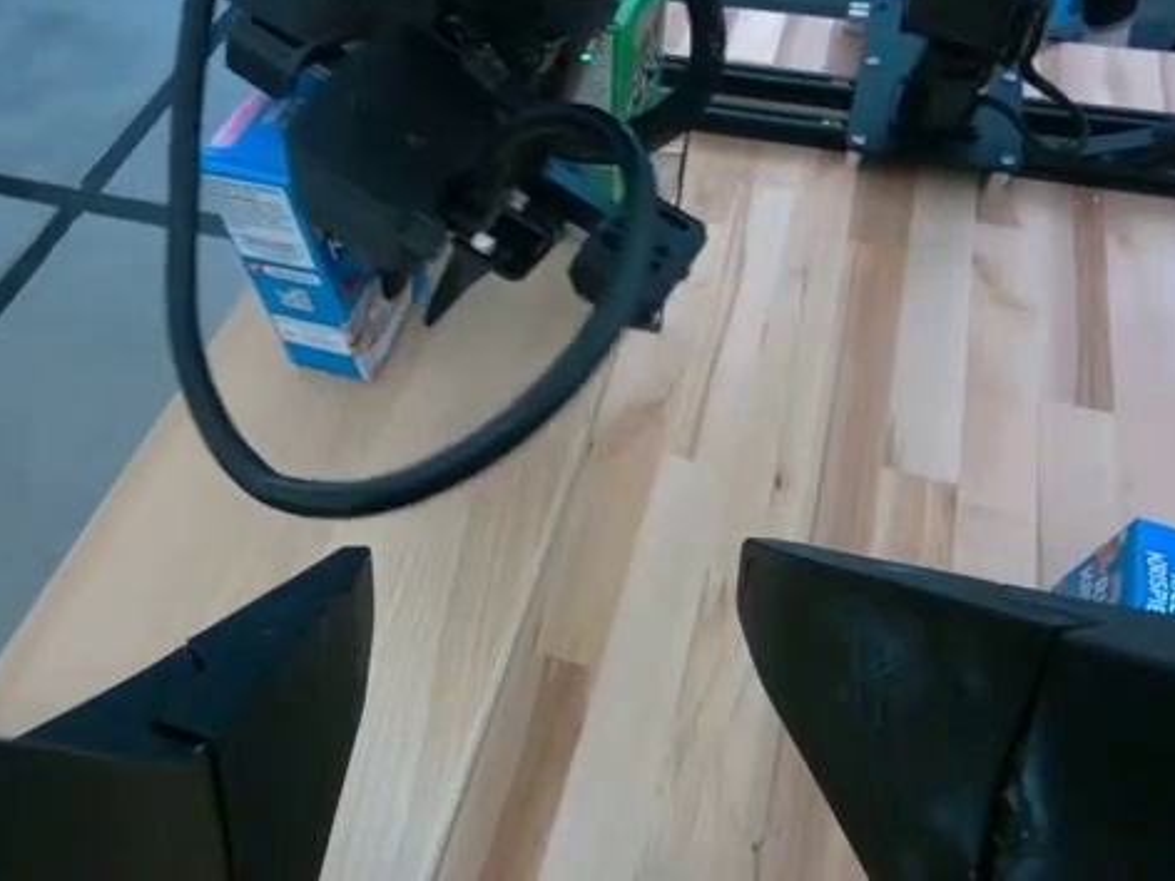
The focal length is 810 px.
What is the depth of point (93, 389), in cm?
168.3
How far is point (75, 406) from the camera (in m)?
1.662
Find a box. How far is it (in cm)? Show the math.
Location: (334, 317)
Edge pixels: (241, 107), (381, 363)
Apparent size = sqrt((381 - 241)**2 + (363 - 107)**2) = 292 px
Real size ~ 12.6 cm
Depth = focal length * real size / apparent size = 810 * 12.6 / 292 = 35.0 cm
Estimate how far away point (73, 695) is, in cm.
31.2
